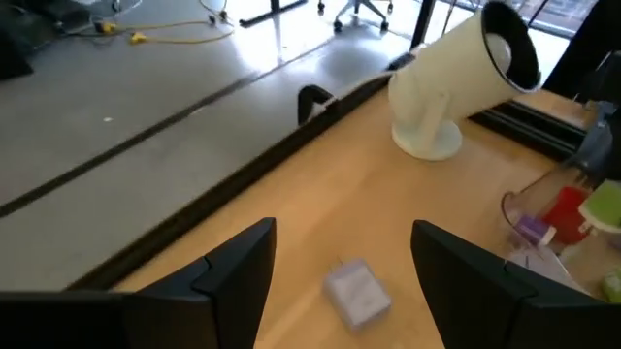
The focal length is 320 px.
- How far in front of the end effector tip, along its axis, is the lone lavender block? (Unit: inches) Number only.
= 5.7
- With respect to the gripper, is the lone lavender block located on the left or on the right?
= right
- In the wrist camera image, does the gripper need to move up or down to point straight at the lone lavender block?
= down
